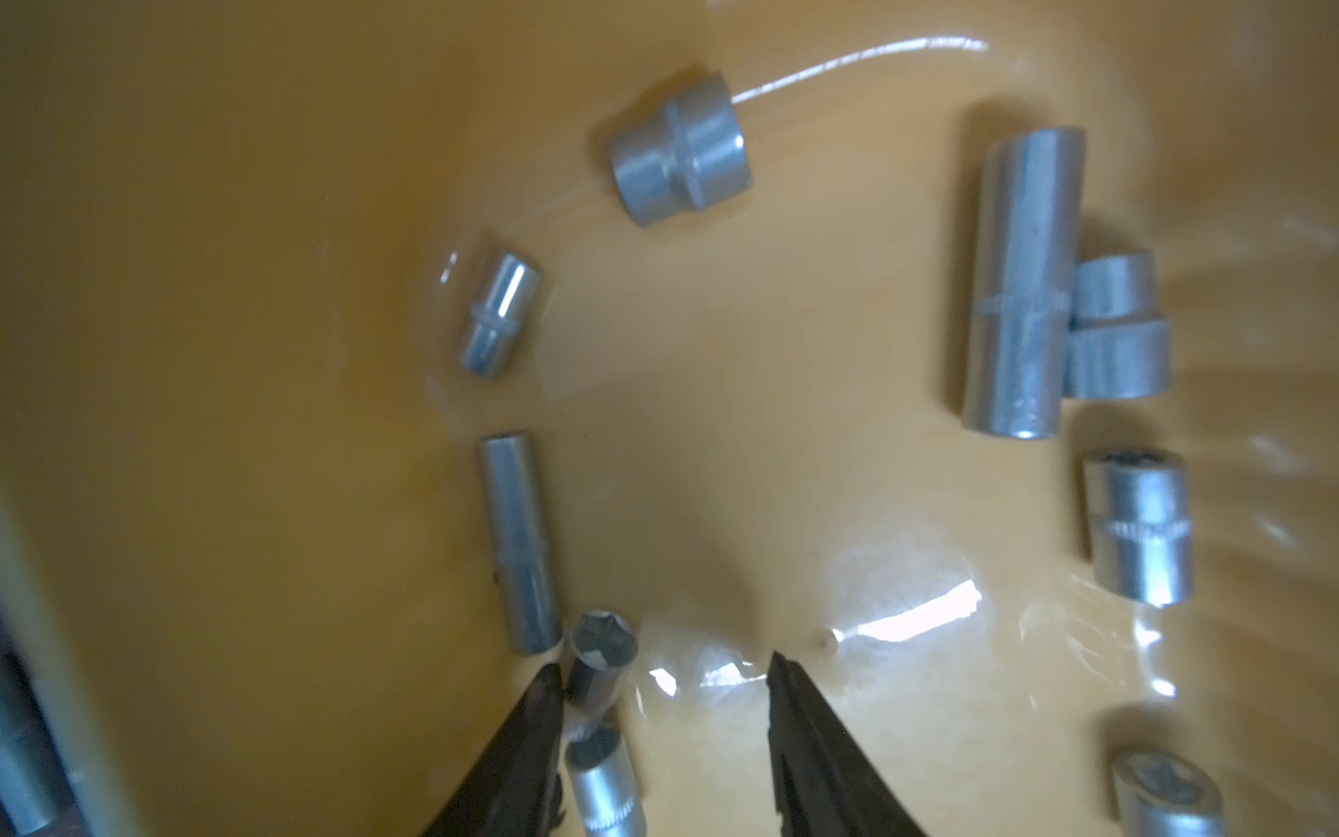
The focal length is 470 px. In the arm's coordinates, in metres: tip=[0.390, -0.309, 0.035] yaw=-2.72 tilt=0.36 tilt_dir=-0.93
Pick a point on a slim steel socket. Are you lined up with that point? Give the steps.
Slim steel socket: pixel (1034, 164)
Spot straight below the gripper: (673, 641)
Gap right in the picture ≈ 0.062 m
Gap up in the picture ≈ 0.091 m
Picture right, in the arm's axes = (cos(yaw), sin(yaw)) = (cos(-2.72), sin(-2.72)) = (-0.912, -0.409)
Picture up, in the arm's axes = (-sin(yaw), cos(yaw)) = (0.409, -0.912)
Move = gap right * picture right + gap up * picture up = 0.062 * (-0.912, -0.409) + 0.091 * (0.409, -0.912) = (-0.019, -0.108) m
New position = tip + move = (0.390, -0.309) + (-0.019, -0.108) = (0.371, -0.417) m
Length of the move = sqrt((-0.019)^2 + (-0.108)^2) = 0.110 m
Lined up (within 0.02 m)? 0.110 >= 0.02, so no
